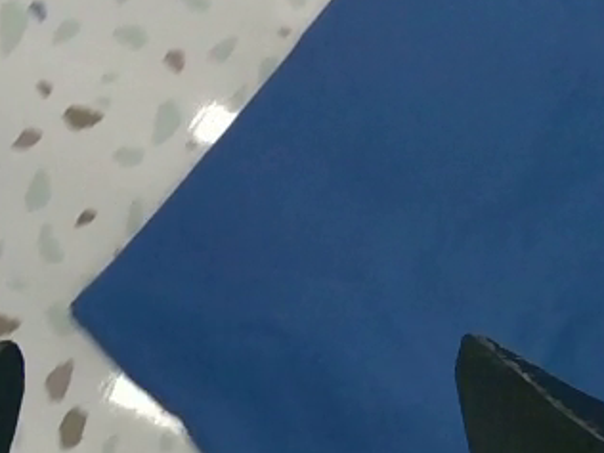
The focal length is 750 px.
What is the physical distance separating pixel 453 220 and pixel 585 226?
2.13 inches

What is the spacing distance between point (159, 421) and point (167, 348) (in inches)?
1.37

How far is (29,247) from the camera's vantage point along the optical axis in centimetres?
35.2

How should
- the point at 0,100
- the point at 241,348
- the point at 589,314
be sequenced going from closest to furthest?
1. the point at 589,314
2. the point at 241,348
3. the point at 0,100

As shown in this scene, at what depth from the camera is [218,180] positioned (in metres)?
0.336

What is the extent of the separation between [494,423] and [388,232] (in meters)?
0.200

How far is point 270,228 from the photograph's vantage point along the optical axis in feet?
1.091

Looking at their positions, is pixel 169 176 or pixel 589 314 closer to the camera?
pixel 589 314

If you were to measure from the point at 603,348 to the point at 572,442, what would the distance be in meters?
0.236

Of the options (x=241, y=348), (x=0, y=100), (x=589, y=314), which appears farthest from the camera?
(x=0, y=100)

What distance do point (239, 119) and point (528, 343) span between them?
6.22 inches

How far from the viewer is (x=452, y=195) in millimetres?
322

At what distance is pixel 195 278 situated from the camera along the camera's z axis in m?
0.337

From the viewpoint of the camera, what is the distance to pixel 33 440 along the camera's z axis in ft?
1.149

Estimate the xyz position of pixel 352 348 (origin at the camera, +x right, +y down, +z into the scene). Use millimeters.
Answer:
(22, 53, 326)

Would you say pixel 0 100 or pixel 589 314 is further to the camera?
pixel 0 100

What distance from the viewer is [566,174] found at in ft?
1.033

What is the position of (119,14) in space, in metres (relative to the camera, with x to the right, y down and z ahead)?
(-0.086, -0.100, 0.348)

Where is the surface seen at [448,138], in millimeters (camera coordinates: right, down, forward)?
(63, -38, 323)

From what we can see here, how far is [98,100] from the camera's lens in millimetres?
349

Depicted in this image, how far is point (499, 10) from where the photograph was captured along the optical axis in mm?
321

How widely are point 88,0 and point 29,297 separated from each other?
144mm

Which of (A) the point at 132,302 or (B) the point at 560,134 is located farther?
(A) the point at 132,302
